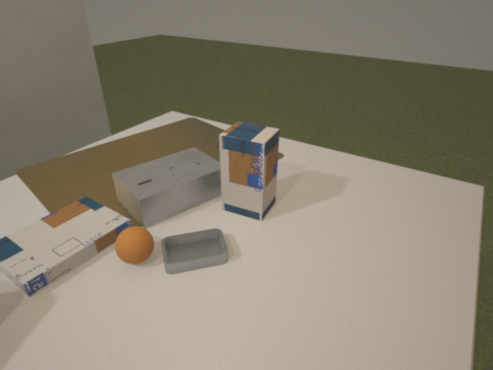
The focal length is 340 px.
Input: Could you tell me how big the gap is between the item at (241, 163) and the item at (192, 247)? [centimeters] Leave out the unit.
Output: 5.2
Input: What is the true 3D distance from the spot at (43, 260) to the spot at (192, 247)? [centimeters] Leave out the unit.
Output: 15.1
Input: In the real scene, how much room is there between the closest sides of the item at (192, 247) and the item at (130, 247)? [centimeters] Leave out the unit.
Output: 0.8
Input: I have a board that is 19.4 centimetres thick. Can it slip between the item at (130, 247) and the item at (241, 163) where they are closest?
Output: No
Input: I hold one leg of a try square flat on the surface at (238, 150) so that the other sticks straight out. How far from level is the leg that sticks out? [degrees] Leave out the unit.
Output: 0
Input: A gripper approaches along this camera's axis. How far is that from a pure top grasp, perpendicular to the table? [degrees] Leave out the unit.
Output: 59
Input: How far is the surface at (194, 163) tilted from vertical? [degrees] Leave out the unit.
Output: 89
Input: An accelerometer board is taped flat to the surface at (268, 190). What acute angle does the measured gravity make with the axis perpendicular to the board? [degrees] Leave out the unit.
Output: 90
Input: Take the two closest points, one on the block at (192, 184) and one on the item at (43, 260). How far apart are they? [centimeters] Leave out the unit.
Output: 1.3
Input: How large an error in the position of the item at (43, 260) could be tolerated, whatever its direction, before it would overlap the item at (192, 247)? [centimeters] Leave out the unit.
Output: 5.3
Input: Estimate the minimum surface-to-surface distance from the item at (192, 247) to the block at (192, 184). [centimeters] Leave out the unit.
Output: 4.6
